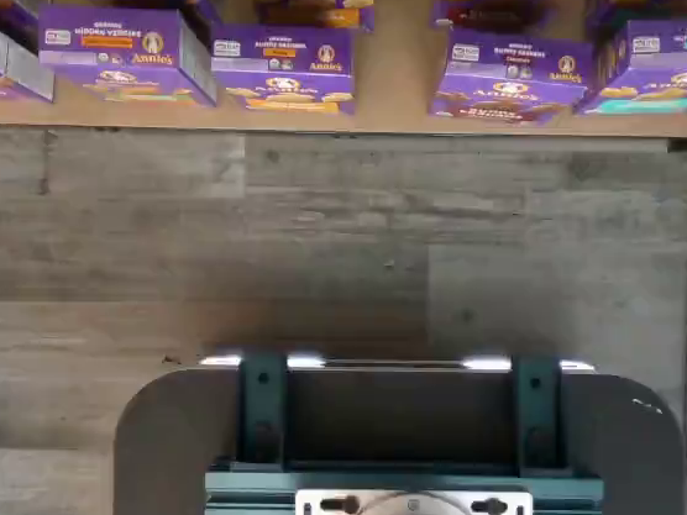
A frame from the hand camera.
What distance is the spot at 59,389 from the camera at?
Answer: The spot at 59,389 appears at a camera distance of 100.8 centimeters.
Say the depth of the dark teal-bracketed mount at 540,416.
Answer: The estimated depth of the dark teal-bracketed mount at 540,416 from the camera is 63.9 centimeters.
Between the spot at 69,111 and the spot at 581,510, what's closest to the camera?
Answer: Checking the spot at 69,111 against the spot at 581,510, the one with less depth is the spot at 581,510.
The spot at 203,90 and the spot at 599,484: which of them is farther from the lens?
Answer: Between the spot at 203,90 and the spot at 599,484, the more distant from the lens is the spot at 203,90.
